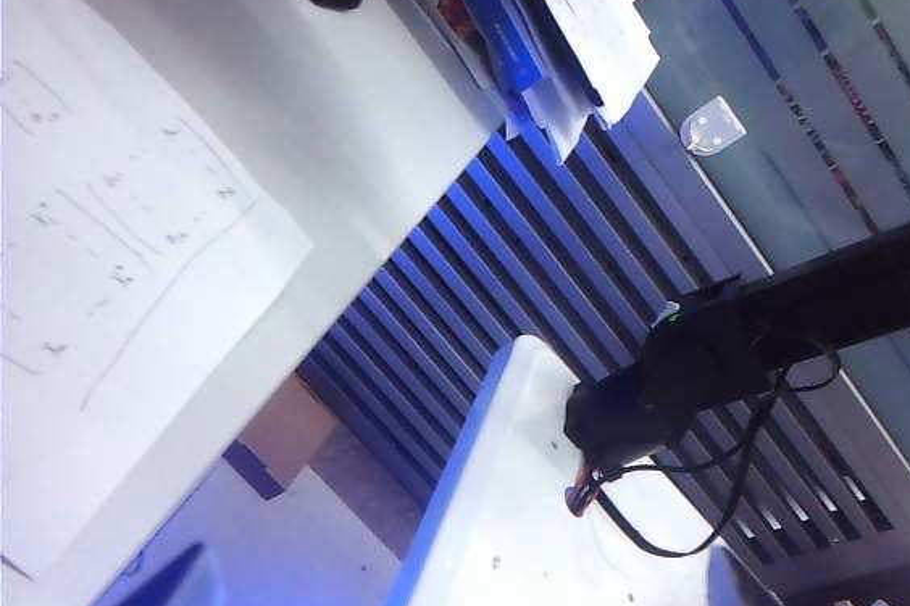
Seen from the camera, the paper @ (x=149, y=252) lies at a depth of 0.32 meters.
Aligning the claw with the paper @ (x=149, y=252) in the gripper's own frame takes 0.16 meters to the left and 0.07 meters down.
